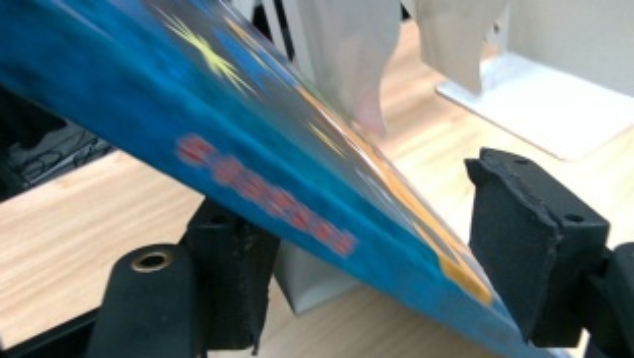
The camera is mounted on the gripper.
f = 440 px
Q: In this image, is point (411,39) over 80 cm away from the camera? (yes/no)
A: No.
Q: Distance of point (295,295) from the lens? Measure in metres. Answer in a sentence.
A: Looking through the camera, point (295,295) is about 0.238 m away.
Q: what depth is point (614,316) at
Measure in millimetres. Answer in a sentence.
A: Point (614,316) lies at roughly 65 mm from the camera.
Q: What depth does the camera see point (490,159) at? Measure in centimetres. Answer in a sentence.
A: The depth of point (490,159) is 10.2 cm.
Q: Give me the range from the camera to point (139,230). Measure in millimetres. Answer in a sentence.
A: The estimated depth of point (139,230) from the camera is 313 mm.
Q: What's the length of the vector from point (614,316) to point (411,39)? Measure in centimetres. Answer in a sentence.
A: Between point (614,316) and point (411,39), the distance is 41.9 cm.
